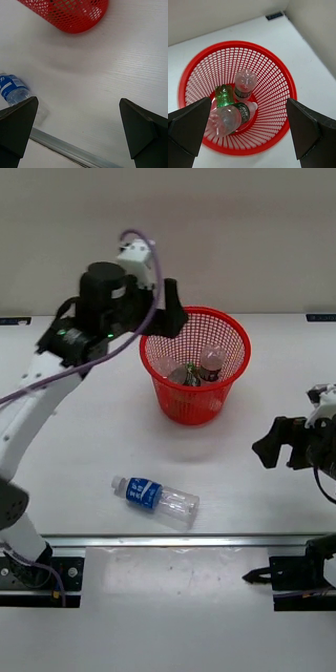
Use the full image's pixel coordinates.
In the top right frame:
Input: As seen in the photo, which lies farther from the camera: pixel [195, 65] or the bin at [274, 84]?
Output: the bin at [274, 84]
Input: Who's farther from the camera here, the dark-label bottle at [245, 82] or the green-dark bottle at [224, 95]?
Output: the green-dark bottle
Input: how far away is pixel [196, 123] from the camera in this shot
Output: 11.5 cm
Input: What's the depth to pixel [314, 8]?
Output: 62.9 cm
